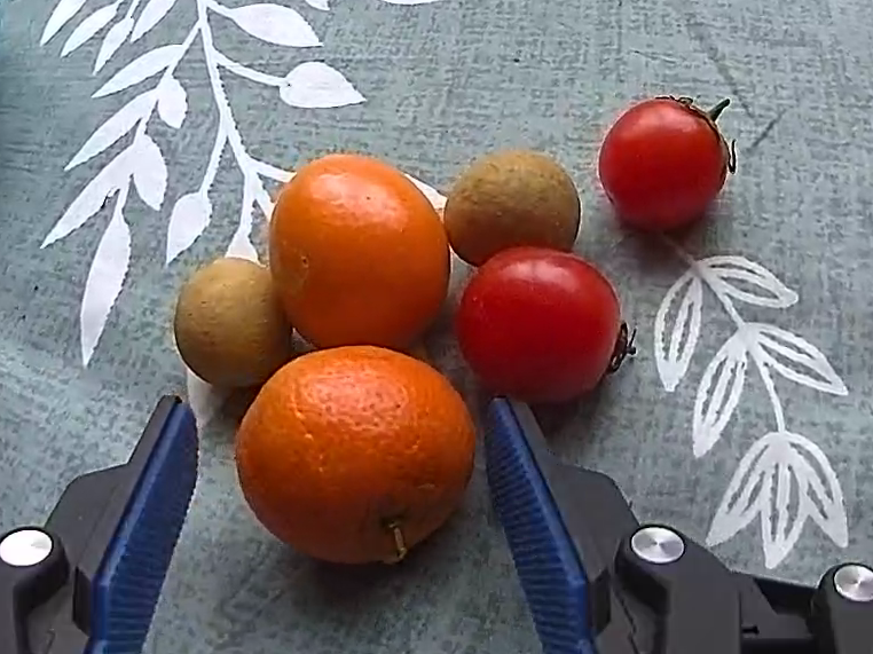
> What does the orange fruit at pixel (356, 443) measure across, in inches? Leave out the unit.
1.5
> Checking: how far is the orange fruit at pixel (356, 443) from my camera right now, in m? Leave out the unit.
0.102
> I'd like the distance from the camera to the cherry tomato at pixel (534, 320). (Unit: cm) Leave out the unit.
11.8
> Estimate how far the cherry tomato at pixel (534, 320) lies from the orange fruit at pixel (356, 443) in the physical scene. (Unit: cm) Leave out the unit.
3.8
